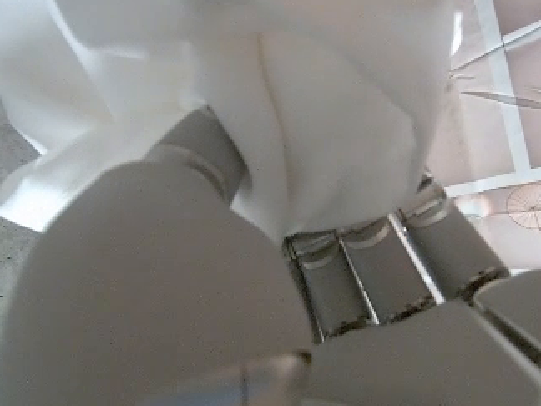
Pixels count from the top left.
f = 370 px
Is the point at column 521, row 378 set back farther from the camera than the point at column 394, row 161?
no
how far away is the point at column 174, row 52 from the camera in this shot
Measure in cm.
approx. 9.9 centimetres
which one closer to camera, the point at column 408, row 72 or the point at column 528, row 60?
the point at column 408, row 72
